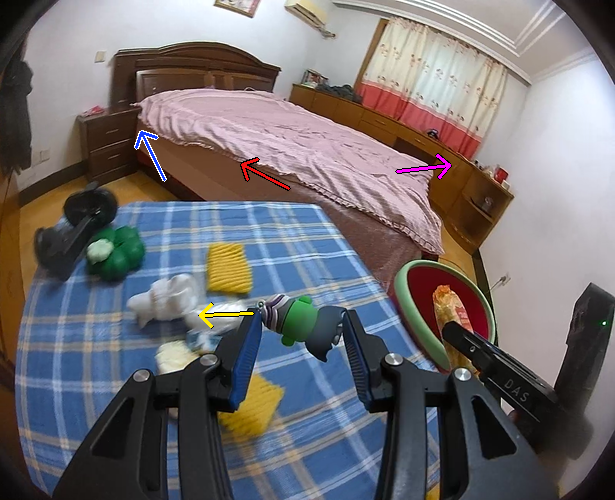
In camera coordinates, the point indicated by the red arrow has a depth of 92.4 cm.
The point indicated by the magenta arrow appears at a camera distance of 235.7 cm.
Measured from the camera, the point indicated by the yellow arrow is 22.0 cm away.
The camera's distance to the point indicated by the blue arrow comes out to 115.3 cm.
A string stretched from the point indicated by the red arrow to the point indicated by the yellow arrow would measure 84.7 cm.
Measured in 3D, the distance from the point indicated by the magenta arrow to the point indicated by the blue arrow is 313.0 cm.
